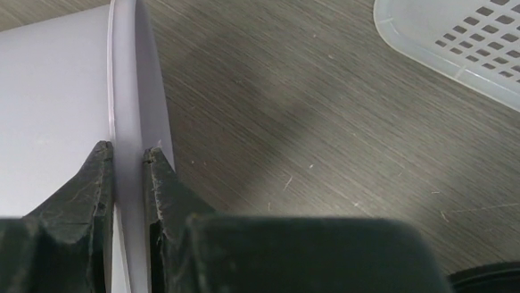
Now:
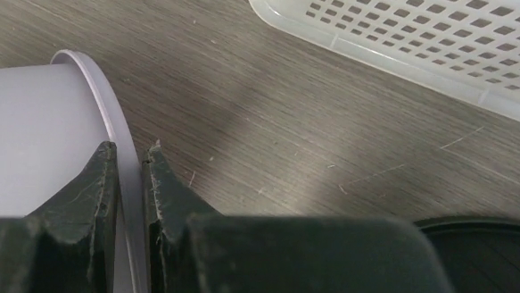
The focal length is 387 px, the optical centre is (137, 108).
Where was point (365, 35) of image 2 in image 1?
[498, 70]
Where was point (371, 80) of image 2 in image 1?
[494, 115]
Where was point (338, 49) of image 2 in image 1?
[463, 80]
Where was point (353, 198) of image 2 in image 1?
[454, 227]
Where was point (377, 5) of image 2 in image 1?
out of view
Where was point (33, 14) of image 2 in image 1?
[157, 10]
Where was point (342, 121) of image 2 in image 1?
[454, 150]
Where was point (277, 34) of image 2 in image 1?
[399, 58]
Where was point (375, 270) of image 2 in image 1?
on the gripper
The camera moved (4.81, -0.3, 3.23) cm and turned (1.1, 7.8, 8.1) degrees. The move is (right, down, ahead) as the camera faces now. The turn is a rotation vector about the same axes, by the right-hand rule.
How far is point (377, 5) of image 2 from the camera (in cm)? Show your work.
Same point in image 1: out of view, so can't triangulate
Estimated depth ≈ 21.4 cm
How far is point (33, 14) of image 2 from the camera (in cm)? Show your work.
Same point in image 1: (157, 10)
Lens distortion: small
Corrected for the turn = (157, 10) rotated by (-1.1, -7.8, -8.1) degrees = (91, 19)
Disparity in x = 91 − 33 = 58 px
Pixels from centre = 91 − 137 = -46 px
Depth = (focal length × move right − pixels from centre × move ahead) / disparity = (387 × 4.81 − (-46) × 3.23) / 58 = (1861.47 − (-148.58)) / 58 = 2010.05 / 58 = 34.7 cm
